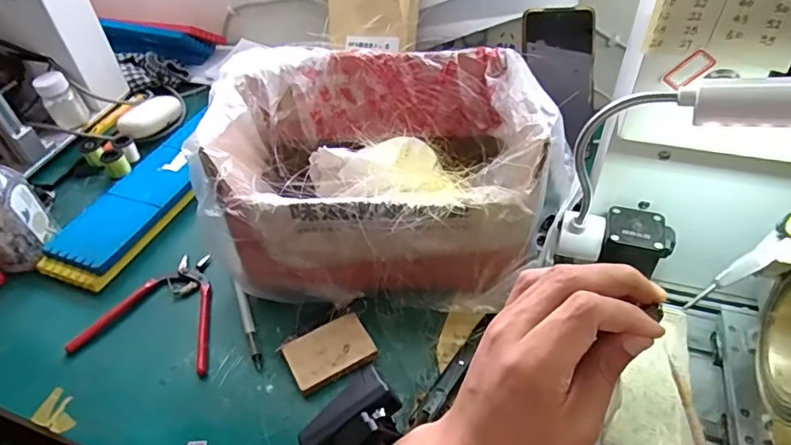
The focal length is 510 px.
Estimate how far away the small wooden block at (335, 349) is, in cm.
44.2
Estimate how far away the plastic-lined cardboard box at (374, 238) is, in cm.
47.8
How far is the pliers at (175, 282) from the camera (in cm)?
49.3
